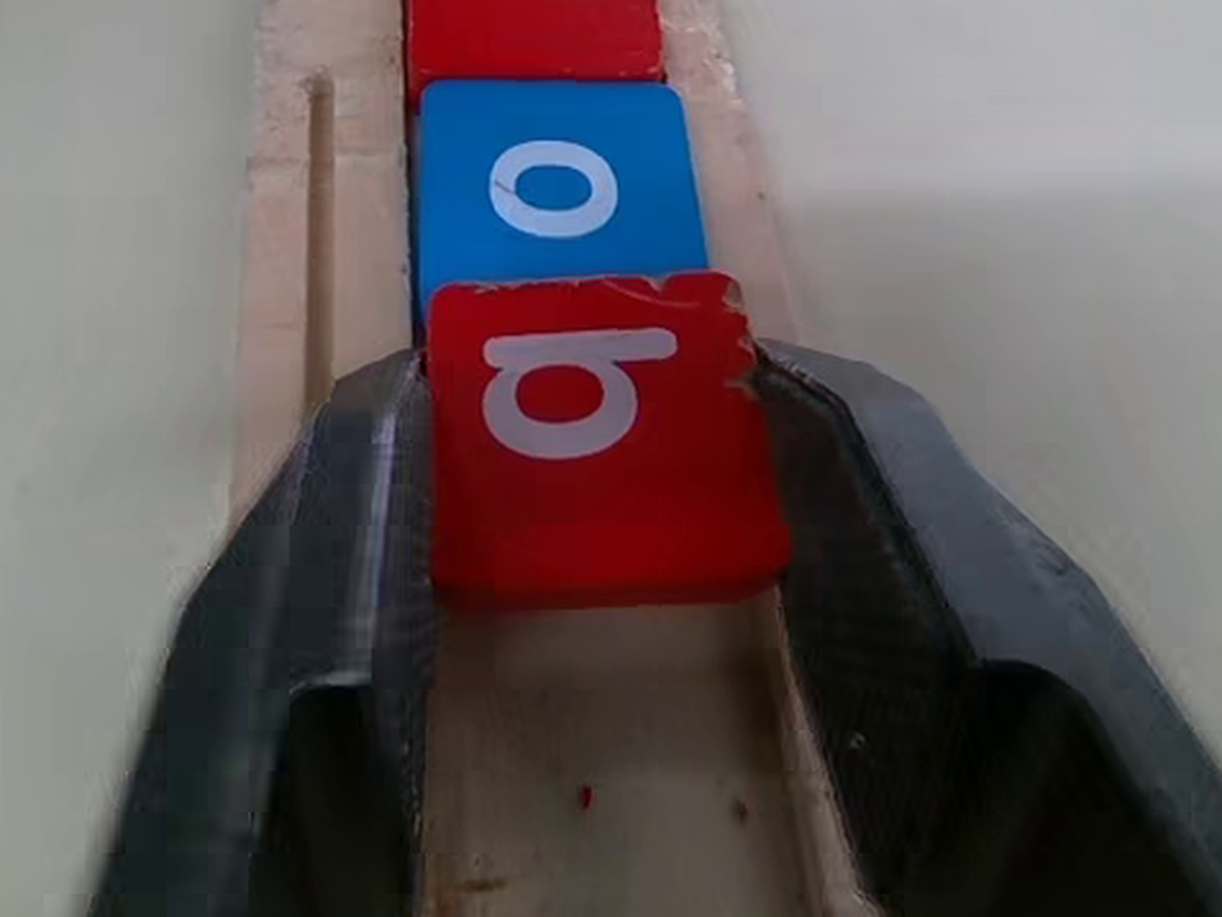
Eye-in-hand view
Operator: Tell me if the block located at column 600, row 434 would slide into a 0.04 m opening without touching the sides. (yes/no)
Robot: yes
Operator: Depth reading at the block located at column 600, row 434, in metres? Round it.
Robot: 0.09
